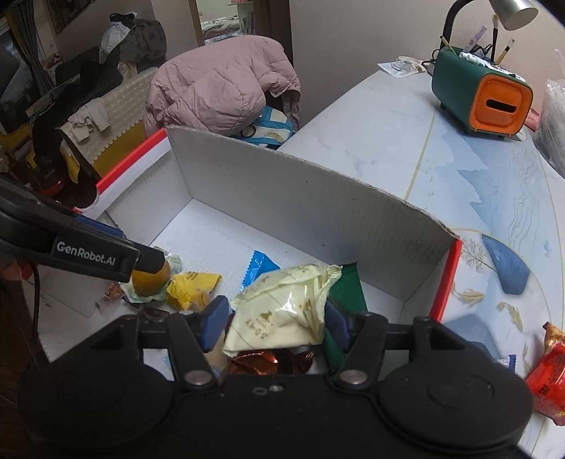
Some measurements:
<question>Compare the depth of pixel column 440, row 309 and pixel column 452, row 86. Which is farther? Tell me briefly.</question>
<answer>I'd go with pixel column 452, row 86.</answer>
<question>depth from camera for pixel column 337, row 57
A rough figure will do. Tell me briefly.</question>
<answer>Looks like 85 cm.</answer>
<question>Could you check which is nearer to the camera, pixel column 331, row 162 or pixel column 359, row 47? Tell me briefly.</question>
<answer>It's pixel column 331, row 162.</answer>
